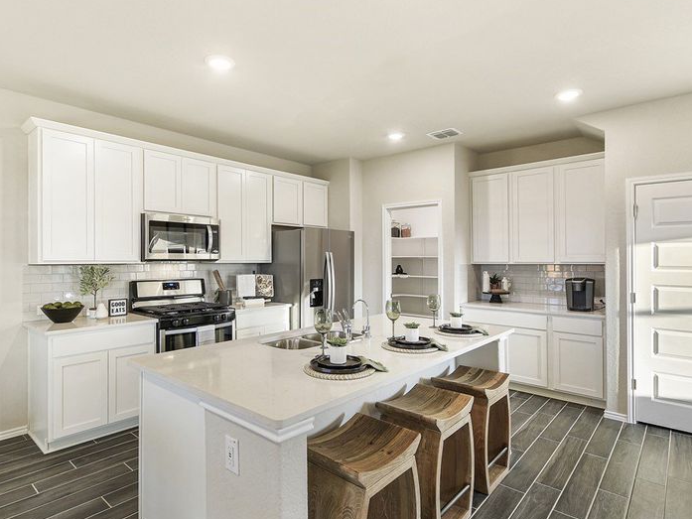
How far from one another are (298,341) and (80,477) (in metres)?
1.66

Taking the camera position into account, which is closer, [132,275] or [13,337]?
[13,337]

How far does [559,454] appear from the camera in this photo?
3.07 meters

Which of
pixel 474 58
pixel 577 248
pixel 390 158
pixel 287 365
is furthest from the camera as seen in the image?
pixel 390 158

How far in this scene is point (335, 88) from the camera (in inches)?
131

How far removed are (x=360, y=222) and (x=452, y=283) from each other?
59.2 inches

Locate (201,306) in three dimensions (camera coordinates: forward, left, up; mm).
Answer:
(4073, 1426, -456)

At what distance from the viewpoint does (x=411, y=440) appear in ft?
6.01

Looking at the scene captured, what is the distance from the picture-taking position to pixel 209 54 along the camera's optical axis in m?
2.71

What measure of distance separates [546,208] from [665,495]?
9.24 feet

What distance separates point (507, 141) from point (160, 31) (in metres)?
3.87

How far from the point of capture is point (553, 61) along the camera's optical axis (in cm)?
290

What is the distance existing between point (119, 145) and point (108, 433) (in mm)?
2415

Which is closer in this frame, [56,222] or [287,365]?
[287,365]

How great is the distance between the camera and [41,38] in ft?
8.08

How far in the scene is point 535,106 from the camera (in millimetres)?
3787

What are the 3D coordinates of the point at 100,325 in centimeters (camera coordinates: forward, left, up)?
(319, 190, -51)

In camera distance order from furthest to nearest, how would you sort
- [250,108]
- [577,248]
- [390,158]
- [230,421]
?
[390,158]
[577,248]
[250,108]
[230,421]

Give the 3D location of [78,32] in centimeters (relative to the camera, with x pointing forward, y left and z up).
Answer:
(240, 159, 135)

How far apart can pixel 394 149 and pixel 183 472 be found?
4.28 metres

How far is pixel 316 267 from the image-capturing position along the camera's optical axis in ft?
16.1

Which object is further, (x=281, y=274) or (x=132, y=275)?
(x=281, y=274)

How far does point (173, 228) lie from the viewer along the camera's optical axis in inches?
156
